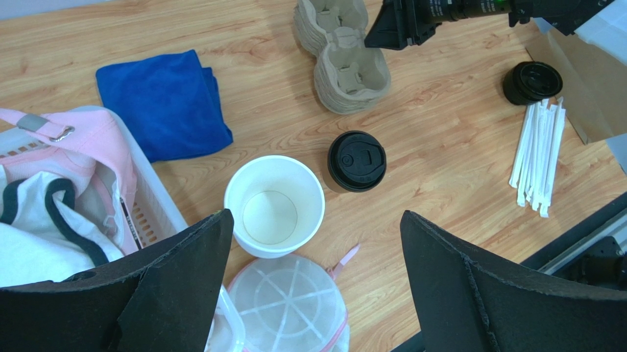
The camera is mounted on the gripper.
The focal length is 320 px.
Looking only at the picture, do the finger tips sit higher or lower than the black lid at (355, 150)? In the picture, the finger tips appear lower than the black lid at (355, 150).
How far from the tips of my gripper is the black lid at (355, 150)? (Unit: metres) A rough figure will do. Estimated at 0.31m.
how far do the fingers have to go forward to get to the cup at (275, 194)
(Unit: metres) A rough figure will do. 0.14m.
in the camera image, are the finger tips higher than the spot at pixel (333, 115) No.
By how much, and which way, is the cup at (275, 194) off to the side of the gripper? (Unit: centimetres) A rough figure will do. Looks like 5cm to the left.
